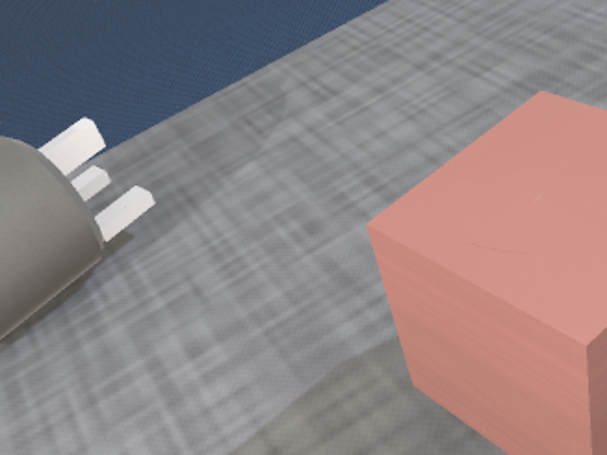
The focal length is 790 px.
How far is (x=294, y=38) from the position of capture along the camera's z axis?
7.212ft

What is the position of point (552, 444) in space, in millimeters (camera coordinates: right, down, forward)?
(37, 33, 116)

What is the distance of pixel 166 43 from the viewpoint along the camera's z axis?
2.418 metres

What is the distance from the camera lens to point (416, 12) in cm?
26.3

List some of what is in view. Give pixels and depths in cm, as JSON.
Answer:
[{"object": "charger", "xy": [2, 233], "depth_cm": 17.6}, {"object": "cube", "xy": [580, 285], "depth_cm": 10.2}]

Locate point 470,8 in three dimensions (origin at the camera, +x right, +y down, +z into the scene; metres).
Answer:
(0.052, -0.068, 0.254)

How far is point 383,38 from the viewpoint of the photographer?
0.256 m

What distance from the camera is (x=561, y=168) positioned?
121mm

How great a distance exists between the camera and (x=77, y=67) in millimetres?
2475

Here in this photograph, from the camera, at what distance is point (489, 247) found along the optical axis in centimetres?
11.2

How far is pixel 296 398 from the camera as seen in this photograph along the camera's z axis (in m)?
0.153
